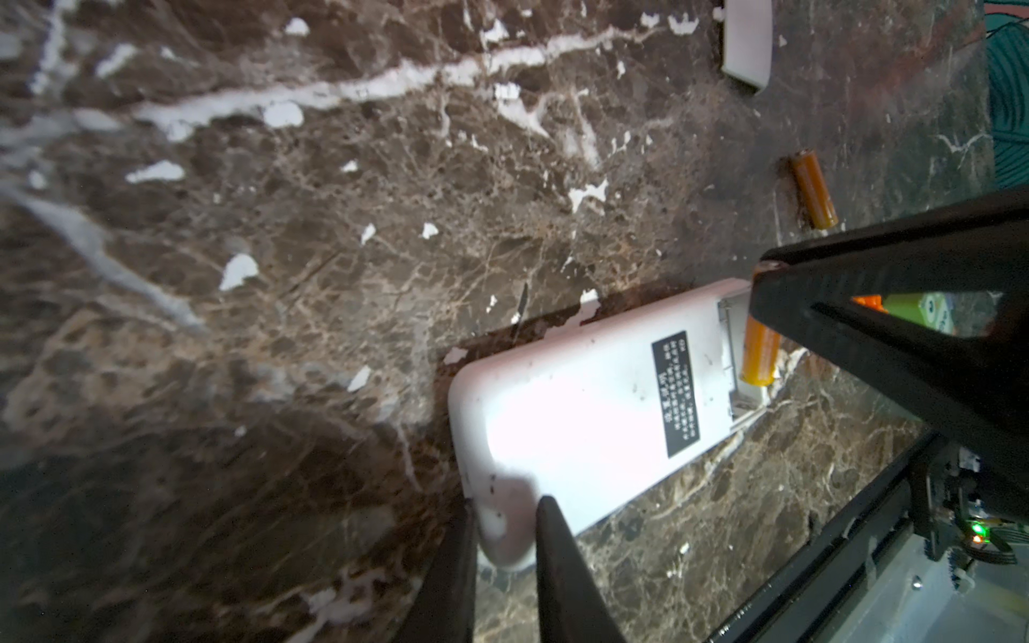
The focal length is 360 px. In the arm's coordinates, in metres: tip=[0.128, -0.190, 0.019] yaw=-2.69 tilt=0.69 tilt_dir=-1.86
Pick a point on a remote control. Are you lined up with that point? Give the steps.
Remote control: pixel (585, 405)
Spot straight below the gripper: (499, 519)
Offset right in the picture ≈ 0.026 m
Offset up in the picture ≈ 0.025 m
Picture right, in the arm's axes = (cos(yaw), sin(yaw)) = (cos(-2.69), sin(-2.69)) = (-0.900, -0.436)
Picture up, in the arm's axes = (-sin(yaw), cos(yaw)) = (0.436, -0.900)
Move = offset right × picture right + offset up × picture up = 0.026 × (-0.900, -0.436) + 0.025 × (0.436, -0.900) = (-0.013, -0.034) m
Target = tip + move = (0.128, -0.190) + (-0.013, -0.034) = (0.115, -0.224) m
Length of the move = √((-0.013)² + (-0.034)²) = 0.036 m
Lined up (within 0.02 m)? 0.036 ≥ 0.02, so no
